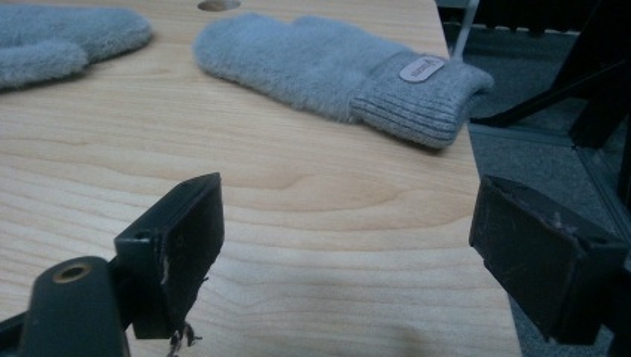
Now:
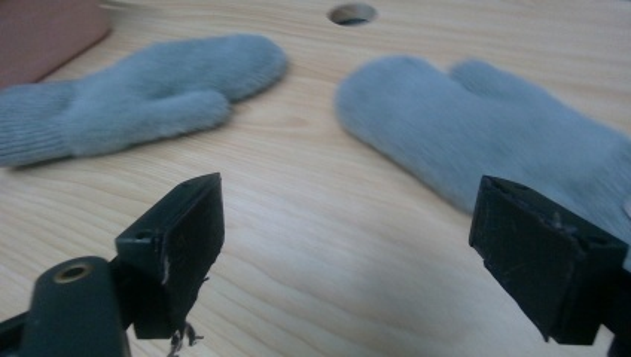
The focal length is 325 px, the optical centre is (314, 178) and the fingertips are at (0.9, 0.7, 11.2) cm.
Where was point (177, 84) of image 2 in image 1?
[27, 37]
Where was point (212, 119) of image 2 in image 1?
[66, 65]
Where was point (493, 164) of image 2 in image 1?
[313, 63]
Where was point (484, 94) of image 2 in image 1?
[314, 30]
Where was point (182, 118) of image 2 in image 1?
[30, 62]
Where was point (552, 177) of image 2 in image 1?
[355, 64]
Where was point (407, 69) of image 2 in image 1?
[253, 19]
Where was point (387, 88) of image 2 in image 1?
[235, 29]
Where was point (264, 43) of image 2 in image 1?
[127, 12]
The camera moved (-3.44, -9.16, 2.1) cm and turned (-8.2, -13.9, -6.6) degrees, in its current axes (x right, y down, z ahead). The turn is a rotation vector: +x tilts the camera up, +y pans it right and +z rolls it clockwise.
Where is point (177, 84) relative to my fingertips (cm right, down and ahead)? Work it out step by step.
Match in image 1: (27, 37)
Lens distortion: small
Corrected for the turn = (27, 37) rotated by (8.2, 13.9, 6.6) degrees = (147, -20)
Parallax in y = -20 - 84 = -104 px
Pixels from centre = -20 - 178 = -198 px
Depth = (focal length * move down - pixels from centre * move ahead) / parallax = (325 * (-9.16) - (-198) * 2.1) / (-104) = (-2977 - (-415.8)) / (-104) = -2561.2 / (-104) = 24.6 cm
Right of the camera = (x - centre x) * depth / focal length = (177 - 314) * 24.6 / 325 = -10.4 cm
Down from the camera = (y - centre y) * depth / focal length = (84 - 178) * 24.6 / 325 = -7.1 cm
Offset = (right, down, depth) - fingertips = (-10.4, -7.1, 24.6) - (0.9, 0.7, 11.2) = (-11.3, -7.8, 13.4) cm
Would the fingertips close on that exact spot? no
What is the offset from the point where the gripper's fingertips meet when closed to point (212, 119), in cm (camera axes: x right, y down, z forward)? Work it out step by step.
Match in image 1: (66, 65)
Lens distortion: small
Corrected for the turn = (66, 65) rotated by (8.2, 13.9, 6.6) degrees = (177, 7)
Parallax in y = 7 - 119 = -112 px
Pixels from centre = 7 - 178 = -171 px
Depth = (focal length * move down - pixels from centre * move ahead) / parallax = (325 * (-9.16) - (-171) * 2.1) / (-112) = (-2977 - (-359.1)) / (-112) = -2617.9 / (-112) = 23.4 cm
Right of the camera = (x - centre x) * depth / focal length = (212 - 314) * 23.4 / 325 = -7.3 cm
Down from the camera = (y - centre y) * depth / focal length = (119 - 178) * 23.4 / 325 = -4.2 cm
Offset = (right, down, depth) - fingertips = (-7.3, -4.2, 23.4) - (0.9, 0.7, 11.2) = (-8.2, -4.9, 12.2) cm
Would the fingertips close on that exact spot? no
